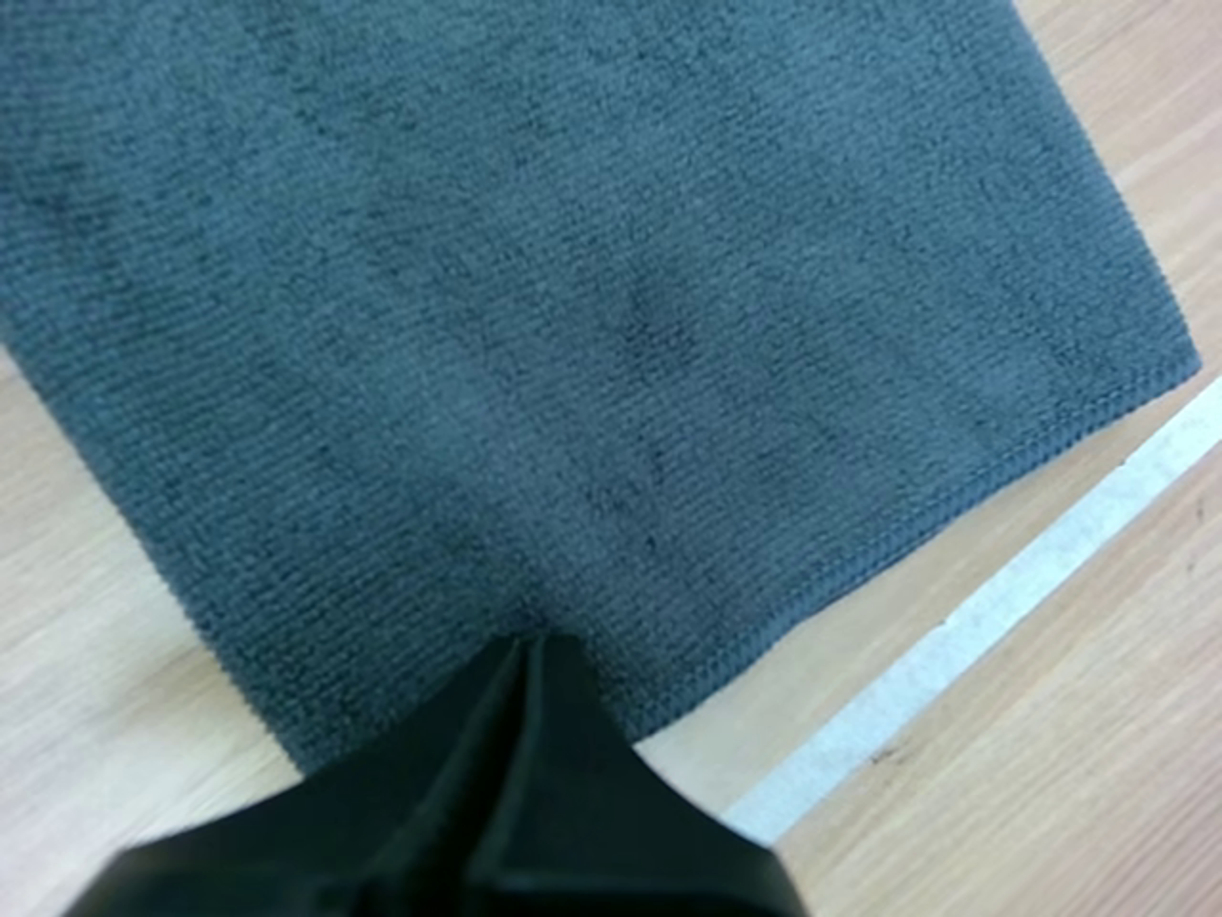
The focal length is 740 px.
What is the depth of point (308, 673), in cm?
11.4
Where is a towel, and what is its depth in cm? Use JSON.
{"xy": [575, 287], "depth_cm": 12.7}
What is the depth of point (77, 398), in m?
0.112
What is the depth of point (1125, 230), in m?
0.150
